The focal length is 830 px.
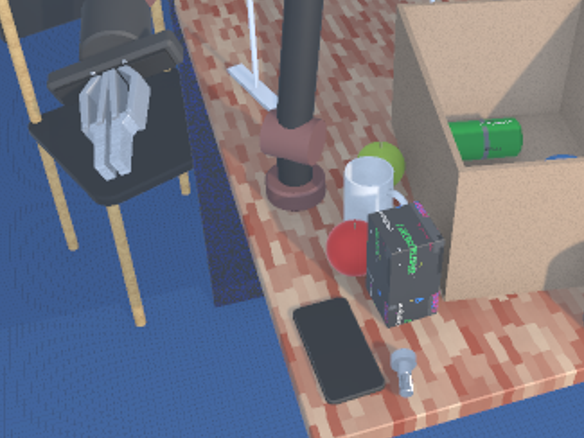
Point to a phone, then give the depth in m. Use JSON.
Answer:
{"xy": [338, 350], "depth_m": 1.023}

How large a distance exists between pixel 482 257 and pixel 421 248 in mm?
106

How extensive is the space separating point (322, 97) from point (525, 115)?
349 millimetres

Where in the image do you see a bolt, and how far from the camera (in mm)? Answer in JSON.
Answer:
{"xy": [405, 368], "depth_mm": 979}

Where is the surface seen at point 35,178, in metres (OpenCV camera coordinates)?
(-0.813, -0.132, 2.786)

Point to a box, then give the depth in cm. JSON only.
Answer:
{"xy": [403, 262], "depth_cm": 98.0}

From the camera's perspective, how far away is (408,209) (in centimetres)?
101.9

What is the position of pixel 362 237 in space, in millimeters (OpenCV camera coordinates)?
(91, 24, 1079)

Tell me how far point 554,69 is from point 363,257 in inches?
19.97

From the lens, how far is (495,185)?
37.46 inches

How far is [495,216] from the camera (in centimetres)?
98.5

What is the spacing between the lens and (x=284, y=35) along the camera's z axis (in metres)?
1.096

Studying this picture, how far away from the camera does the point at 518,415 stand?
2.028m

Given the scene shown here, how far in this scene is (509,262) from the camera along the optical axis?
1.043 meters

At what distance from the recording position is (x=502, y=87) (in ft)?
4.375

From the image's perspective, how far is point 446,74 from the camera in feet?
4.293
